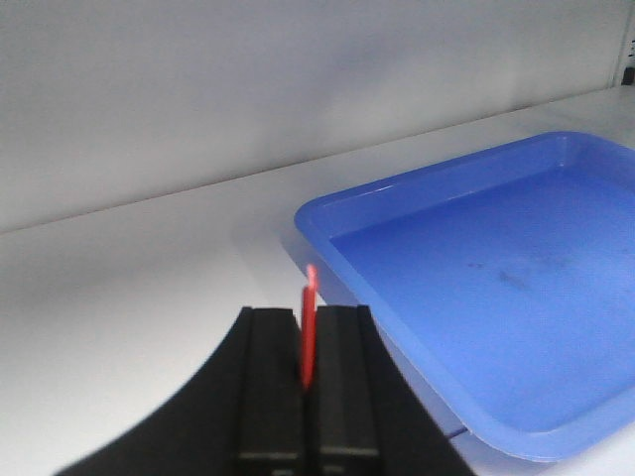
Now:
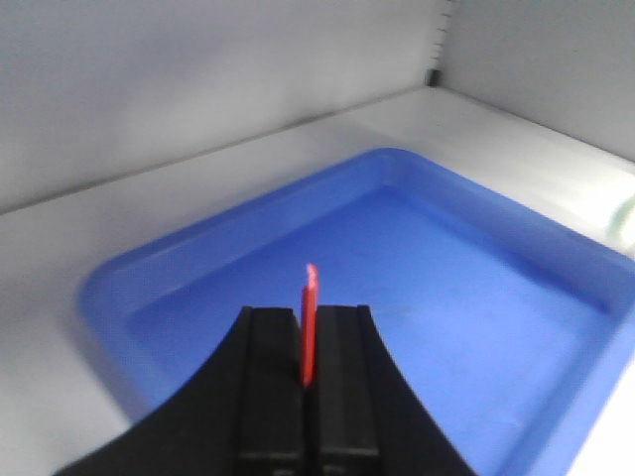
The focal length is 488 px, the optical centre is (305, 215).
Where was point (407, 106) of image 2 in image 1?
[597, 102]
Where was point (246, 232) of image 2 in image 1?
[424, 191]
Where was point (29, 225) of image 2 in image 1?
[263, 183]
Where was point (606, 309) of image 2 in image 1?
out of view
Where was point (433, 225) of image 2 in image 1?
[608, 199]
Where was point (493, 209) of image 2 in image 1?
out of view
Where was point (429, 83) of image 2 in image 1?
[626, 82]
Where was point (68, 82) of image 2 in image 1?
[297, 80]
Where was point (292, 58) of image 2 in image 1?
[476, 57]
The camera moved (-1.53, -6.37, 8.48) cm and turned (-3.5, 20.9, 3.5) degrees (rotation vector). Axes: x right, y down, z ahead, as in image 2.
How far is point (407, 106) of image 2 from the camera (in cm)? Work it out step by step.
Match in image 1: (597, 102)
Lens distortion: small
Corrected for the turn = (597, 102) rotated by (3.5, -20.9, -3.5) degrees = (387, 76)
Parallax in y = 76 - 106 = -30 px
Pixels from centre = 76 - 215 = -139 px
Depth = (focal length × move down - pixels from centre × move ahead) / parallax = (488 × (-6.37) - (-139) × 8.48) / (-30) = (-3108.56 - (-1178.72)) / (-30) = -1929.84 / (-30) = 64.3 cm
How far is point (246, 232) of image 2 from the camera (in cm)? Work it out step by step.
Match in image 1: (424, 191)
Lens distortion: small
Corrected for the turn = (424, 191) rotated by (3.5, -20.9, -3.5) degrees = (241, 160)
Parallax in y = 160 - 232 = -72 px
Pixels from centre = 160 - 215 = -55 px
Depth = (focal length × move down - pixels from centre × move ahead) / parallax = (488 × (-6.37) - (-55) × 8.48) / (-72) = (-3108.56 - (-466.4)) / (-72) = -2642.16 / (-72) = 36.7 cm
